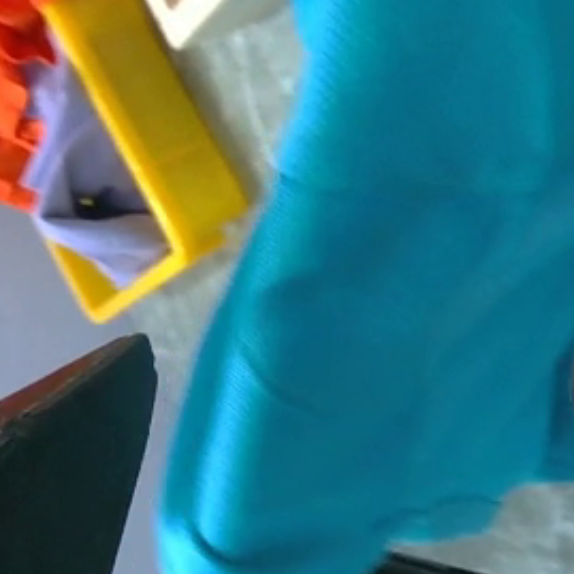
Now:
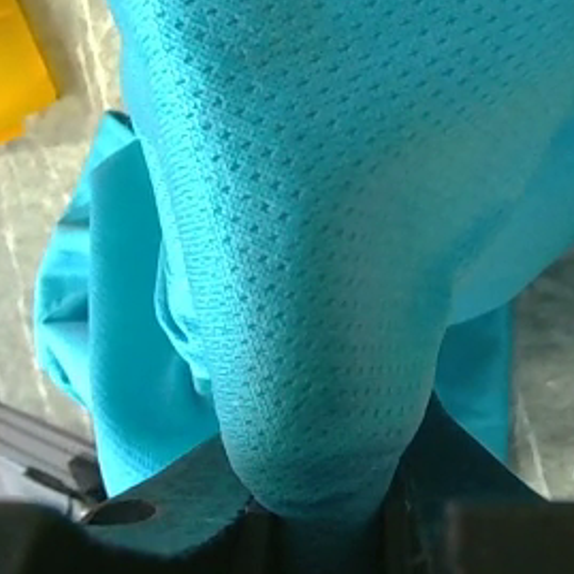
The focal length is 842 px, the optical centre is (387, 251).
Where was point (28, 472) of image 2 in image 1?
hidden
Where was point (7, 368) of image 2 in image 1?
hidden
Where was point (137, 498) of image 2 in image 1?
on the gripper
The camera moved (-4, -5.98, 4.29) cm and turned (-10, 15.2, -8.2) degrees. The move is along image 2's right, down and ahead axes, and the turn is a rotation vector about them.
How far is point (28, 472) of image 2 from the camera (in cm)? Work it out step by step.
In image 1: hidden, so can't triangulate
Depth by eye ≈ 74.0 cm
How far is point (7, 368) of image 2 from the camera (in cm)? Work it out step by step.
In image 1: hidden, so can't triangulate
Depth by eye ≈ 69.1 cm
